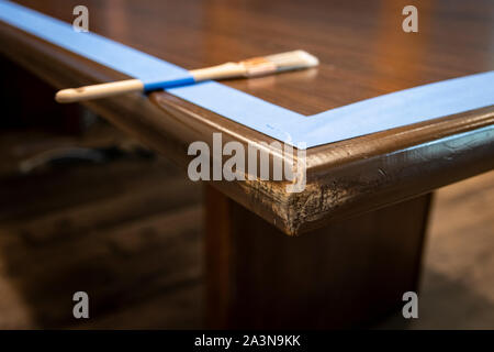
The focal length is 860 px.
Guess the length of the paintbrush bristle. approx. 5.1 centimetres
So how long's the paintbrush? approx. 24.2 centimetres
